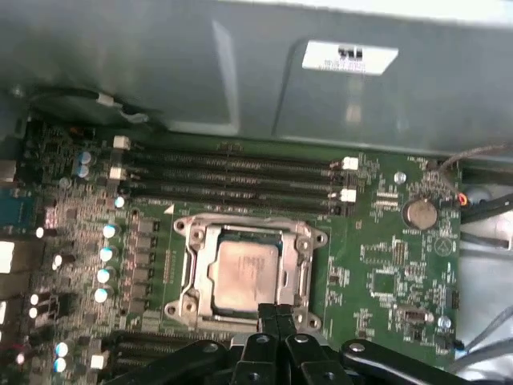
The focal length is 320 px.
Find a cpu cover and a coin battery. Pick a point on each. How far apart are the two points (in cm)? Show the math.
Cpu cover: pixel (202, 273), depth ≈ 20.4 cm
Coin battery: pixel (418, 213), depth ≈ 21.1 cm
Gap in the image plane ≈ 14.8 cm
Depth gap = 21.1 - 20.4 = 0.7 cm
Distance = sqrt(gap in the image plane^2 + depth gap^2) = sqrt(14.8^2 + 0.7^2) = 14.8 cm
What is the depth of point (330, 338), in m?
0.209
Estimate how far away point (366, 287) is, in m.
0.212
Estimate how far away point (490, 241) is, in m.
0.230
